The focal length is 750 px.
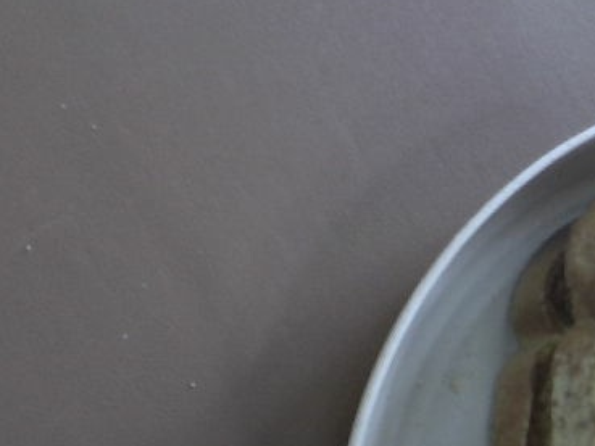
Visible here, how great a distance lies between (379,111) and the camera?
174 millimetres

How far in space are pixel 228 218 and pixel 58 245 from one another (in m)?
0.04

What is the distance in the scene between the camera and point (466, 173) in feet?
0.58

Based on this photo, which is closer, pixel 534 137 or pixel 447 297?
pixel 447 297

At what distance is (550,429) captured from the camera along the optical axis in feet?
0.48

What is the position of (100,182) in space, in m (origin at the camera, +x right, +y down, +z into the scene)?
(-0.042, -0.009, 0.159)

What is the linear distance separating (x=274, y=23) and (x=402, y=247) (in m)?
0.06

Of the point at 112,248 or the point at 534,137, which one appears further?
the point at 534,137

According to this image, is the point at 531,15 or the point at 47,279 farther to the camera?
the point at 531,15

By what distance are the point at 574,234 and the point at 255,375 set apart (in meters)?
0.07

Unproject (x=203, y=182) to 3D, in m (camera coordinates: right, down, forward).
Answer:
(-0.020, -0.009, 0.164)

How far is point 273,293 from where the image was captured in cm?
16.6

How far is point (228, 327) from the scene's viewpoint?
0.538 feet

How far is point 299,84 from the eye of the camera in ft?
0.56

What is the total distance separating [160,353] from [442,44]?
0.315 ft

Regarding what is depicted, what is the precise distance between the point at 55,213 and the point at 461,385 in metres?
0.10

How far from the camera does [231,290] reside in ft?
0.54

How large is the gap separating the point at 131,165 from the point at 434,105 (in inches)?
2.79

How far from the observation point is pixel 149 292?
0.16 meters

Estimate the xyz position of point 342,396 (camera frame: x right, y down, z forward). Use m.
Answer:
(0.010, 0.039, 0.169)

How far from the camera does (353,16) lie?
173 millimetres
